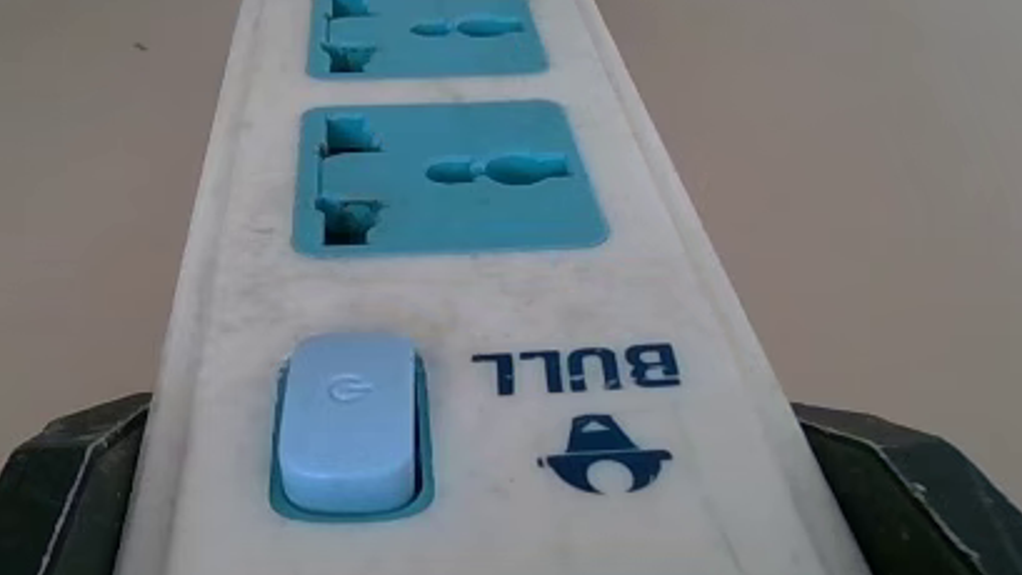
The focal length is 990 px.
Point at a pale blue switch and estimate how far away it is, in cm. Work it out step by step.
Position in the image: (346, 426)
Endpoints: (276, 425), (423, 425)
Apparent span = 423 - 276 = 147 px
Physical span ≈ 1.1 cm
Depth = focal length × physical span / apparent span = 990 × 1.1 / 147 = 7.4 cm
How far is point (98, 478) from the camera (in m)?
0.08
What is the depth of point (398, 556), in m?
0.07
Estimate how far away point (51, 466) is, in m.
0.08
